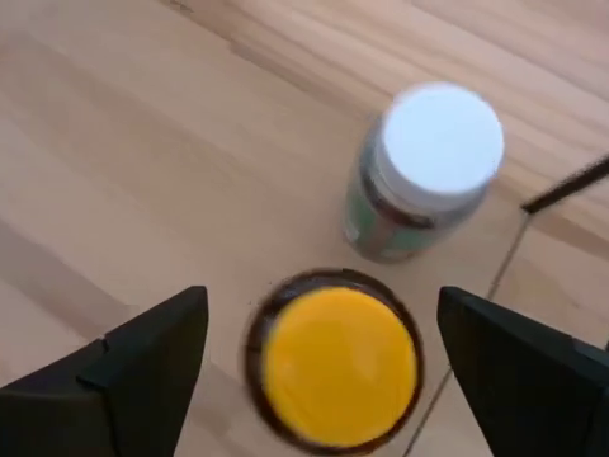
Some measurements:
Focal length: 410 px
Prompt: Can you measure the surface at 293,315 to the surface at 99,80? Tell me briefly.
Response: 27.4 centimetres or so.

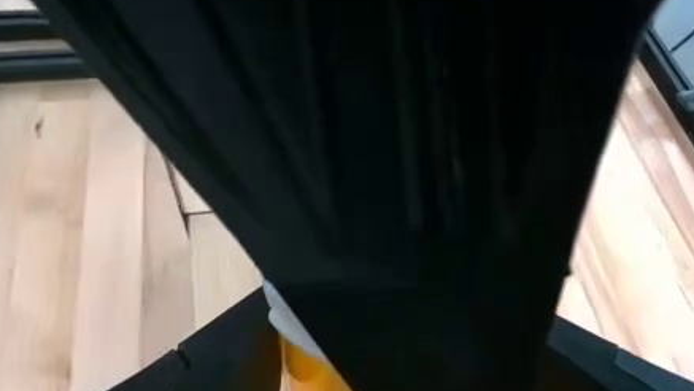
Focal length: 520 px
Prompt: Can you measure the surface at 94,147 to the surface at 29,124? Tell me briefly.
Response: 6.4 centimetres or so.

